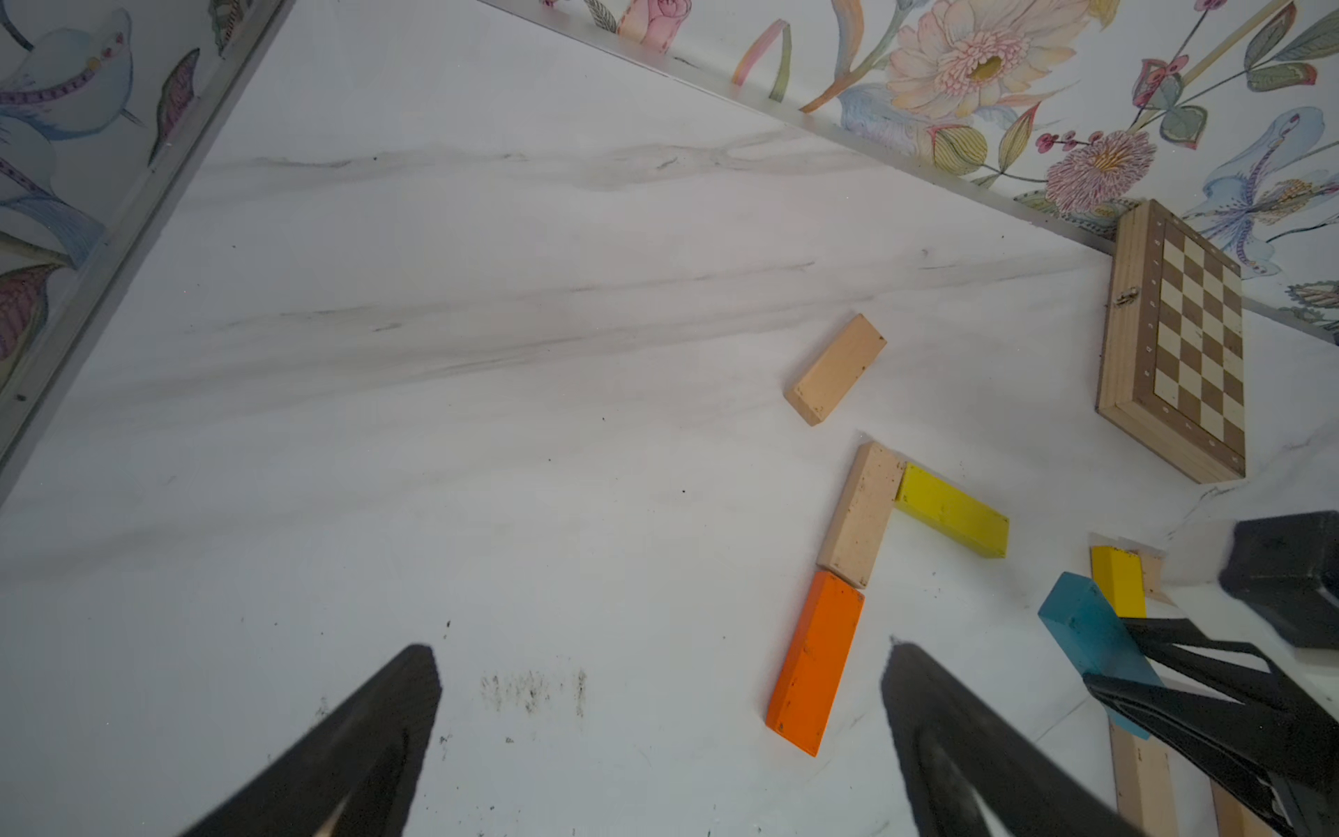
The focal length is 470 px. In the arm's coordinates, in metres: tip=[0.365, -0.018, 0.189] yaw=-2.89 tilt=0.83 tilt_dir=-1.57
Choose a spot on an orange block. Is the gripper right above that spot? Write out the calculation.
Orange block: pixel (825, 632)
Spot straight below the gripper: (580, 614)
Offset right in the image ≈ 0.141 m
Offset up in the image ≈ -0.011 m
Image right, in the arm's axes = (cos(yaw), sin(yaw)) = (cos(-2.89), sin(-2.89)) = (-0.969, -0.249)
Image up, in the arm's axes = (-sin(yaw), cos(yaw)) = (0.249, -0.969)
Move = offset right · image right + offset up · image up = 0.141 · (-0.969, -0.249) + (-0.011) · (0.249, -0.969) = (-0.139, -0.024) m
New position = tip + move = (0.365, -0.018) + (-0.139, -0.024) = (0.226, -0.042) m
Distance to move = √((-0.139)² + (-0.024)²) = 0.141 m
Lined up (within 0.02 m)? 0.141 ≥ 0.02, so no
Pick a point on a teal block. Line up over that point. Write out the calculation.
Teal block: pixel (1081, 620)
Spot straight below the gripper: (580, 614)
Offset right in the image ≈ 0.235 m
Offset up in the image ≈ -0.003 m
Image right, in the arm's axes = (cos(yaw), sin(yaw)) = (cos(-2.89), sin(-2.89)) = (-0.969, -0.249)
Image up, in the arm's axes = (-sin(yaw), cos(yaw)) = (0.249, -0.969)
Move = offset right · image right + offset up · image up = 0.235 · (-0.969, -0.249) + (-0.003) · (0.249, -0.969) = (-0.228, -0.056) m
New position = tip + move = (0.365, -0.018) + (-0.228, -0.056) = (0.137, -0.074) m
Distance to move = √((-0.228)² + (-0.056)²) = 0.235 m
Already lined up (within 0.02 m)? 0.235 ≥ 0.02, so no
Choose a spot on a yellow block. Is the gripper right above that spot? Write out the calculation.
Yellow block: pixel (932, 501)
Spot straight below the gripper: (580, 614)
Offset right in the image ≈ 0.233 m
Offset up in the image ≈ 0.062 m
Image right, in the arm's axes = (cos(yaw), sin(yaw)) = (cos(-2.89), sin(-2.89)) = (-0.969, -0.249)
Image up, in the arm's axes = (-sin(yaw), cos(yaw)) = (0.249, -0.969)
Move = offset right · image right + offset up · image up = 0.233 · (-0.969, -0.249) + 0.062 · (0.249, -0.969) = (-0.210, -0.118) m
New position = tip + move = (0.365, -0.018) + (-0.210, -0.118) = (0.155, -0.136) m
Distance to move = √((-0.210)² + (-0.118)²) = 0.241 m
Lined up (within 0.02 m)? 0.241 ≥ 0.02, so no
